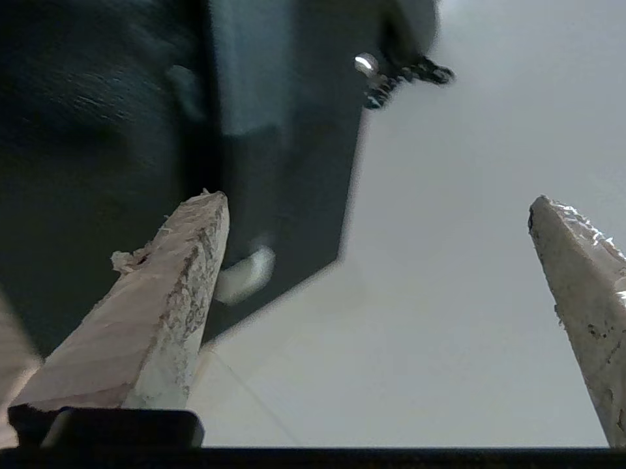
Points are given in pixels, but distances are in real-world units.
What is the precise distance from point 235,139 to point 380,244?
28.1 centimetres

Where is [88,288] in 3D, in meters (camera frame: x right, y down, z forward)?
(-0.083, 0.020, 0.163)

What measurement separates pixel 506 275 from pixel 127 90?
33.4cm

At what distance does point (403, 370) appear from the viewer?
40.3cm

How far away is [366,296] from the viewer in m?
0.429

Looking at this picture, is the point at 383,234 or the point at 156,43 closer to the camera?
the point at 156,43

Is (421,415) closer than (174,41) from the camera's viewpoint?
No

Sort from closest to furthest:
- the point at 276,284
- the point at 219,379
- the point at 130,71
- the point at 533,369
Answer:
1. the point at 130,71
2. the point at 276,284
3. the point at 533,369
4. the point at 219,379

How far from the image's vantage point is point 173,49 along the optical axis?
14.4 centimetres

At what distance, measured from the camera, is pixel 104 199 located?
0.153 metres

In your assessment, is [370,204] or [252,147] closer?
[252,147]

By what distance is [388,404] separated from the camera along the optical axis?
1.340 feet

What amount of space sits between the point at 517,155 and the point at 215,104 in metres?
0.298

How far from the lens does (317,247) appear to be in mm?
265

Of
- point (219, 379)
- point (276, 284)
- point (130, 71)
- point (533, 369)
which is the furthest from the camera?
point (219, 379)

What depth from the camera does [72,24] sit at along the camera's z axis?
0.121m

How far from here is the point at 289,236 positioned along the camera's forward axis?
23.2 centimetres

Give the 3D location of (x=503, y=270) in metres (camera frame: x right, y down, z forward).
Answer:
(0.172, 0.033, 0.366)

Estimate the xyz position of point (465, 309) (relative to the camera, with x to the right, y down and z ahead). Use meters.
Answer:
(0.142, 0.070, 0.379)

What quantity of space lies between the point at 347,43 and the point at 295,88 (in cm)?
3.7

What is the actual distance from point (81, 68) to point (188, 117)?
0.040 meters

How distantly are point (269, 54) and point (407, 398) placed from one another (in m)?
0.348

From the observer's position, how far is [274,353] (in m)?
0.481
